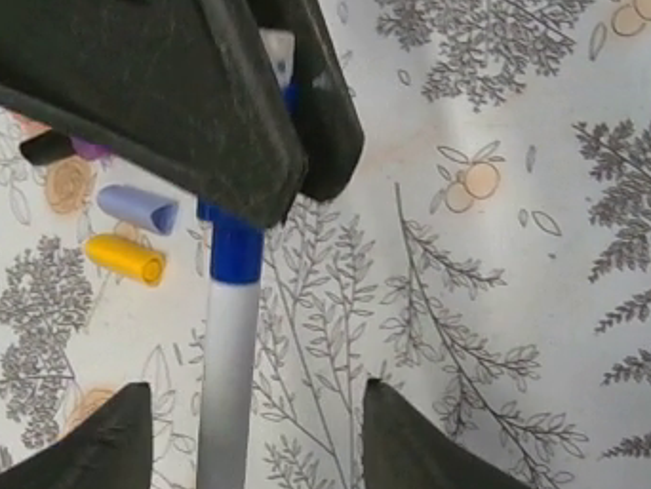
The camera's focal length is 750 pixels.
Operator: Which object lies further away from the lens, point x=558, y=299 or point x=187, y=223? Tell me briefly.
Robot: Point x=187, y=223 is more distant.
Operator: Give me the range from the camera to point x=591, y=94. A rough figure will do. Tell me briefly.
Robot: 20 cm or so.
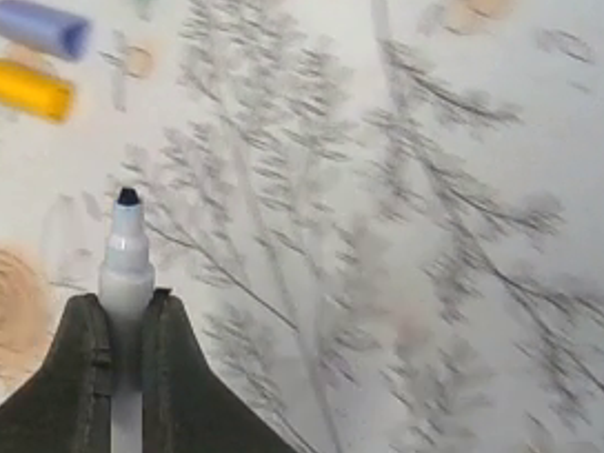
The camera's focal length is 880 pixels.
Operator: Give me the range from the camera to point x=160, y=325. A rough figure will do. Tell me briefly.
Robot: 12 cm or so.
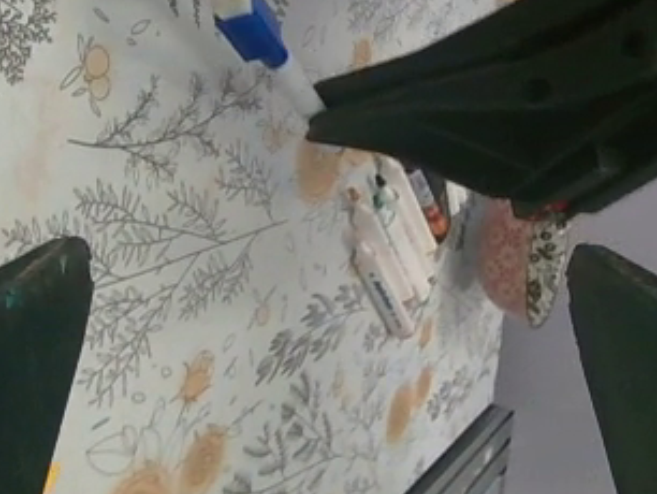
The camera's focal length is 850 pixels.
Operator: Give me the range from the camera to point x=33, y=353. A rough figure will do. Tell me briefly.
Robot: 12 cm or so.
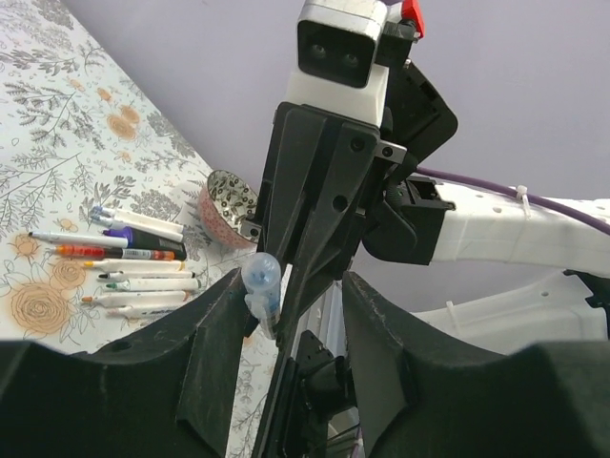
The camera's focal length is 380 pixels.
Operator: Give me the range from the camera to point x=474, y=76. A rough figure will do. Tell me briefly.
Robot: 53 cm or so.
